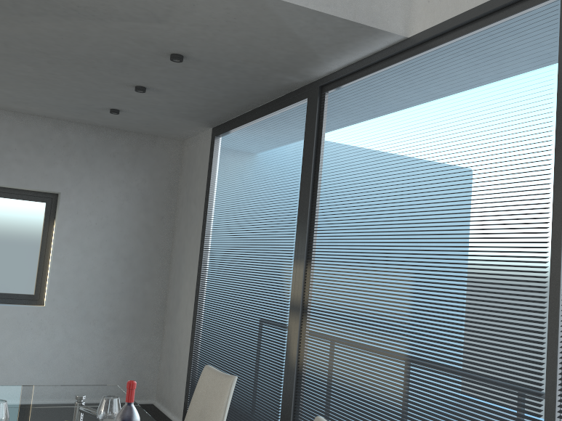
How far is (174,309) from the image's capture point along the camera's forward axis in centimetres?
637

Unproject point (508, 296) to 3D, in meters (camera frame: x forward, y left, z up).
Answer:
(2.55, -0.90, -0.34)

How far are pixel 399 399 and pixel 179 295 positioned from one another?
11.9 ft

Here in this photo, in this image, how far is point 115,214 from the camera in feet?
21.3

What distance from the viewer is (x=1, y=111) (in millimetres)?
6081

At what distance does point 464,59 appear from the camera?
2945 millimetres

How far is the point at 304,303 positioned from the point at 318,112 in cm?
123

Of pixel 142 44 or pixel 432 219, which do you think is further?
pixel 142 44

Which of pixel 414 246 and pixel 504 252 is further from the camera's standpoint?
pixel 414 246

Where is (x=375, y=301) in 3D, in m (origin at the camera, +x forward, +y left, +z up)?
(3.37, -0.49, -0.48)

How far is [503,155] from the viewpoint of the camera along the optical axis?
266cm

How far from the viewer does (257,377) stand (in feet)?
14.7

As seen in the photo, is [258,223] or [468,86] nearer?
[468,86]

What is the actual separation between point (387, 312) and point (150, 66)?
2.28 m

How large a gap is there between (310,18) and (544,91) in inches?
48.8

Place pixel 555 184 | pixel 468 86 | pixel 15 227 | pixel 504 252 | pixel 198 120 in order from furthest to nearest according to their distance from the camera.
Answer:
pixel 15 227 → pixel 198 120 → pixel 468 86 → pixel 504 252 → pixel 555 184

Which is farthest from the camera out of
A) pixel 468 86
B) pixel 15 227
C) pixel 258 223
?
pixel 15 227

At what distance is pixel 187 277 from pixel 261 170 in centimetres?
173

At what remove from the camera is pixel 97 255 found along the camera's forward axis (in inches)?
252

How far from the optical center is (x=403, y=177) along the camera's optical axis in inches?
129

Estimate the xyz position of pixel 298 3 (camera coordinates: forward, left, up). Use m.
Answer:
(3.05, -0.08, 0.99)

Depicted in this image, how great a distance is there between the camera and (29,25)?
3696 mm

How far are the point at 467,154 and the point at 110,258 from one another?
4.48 m
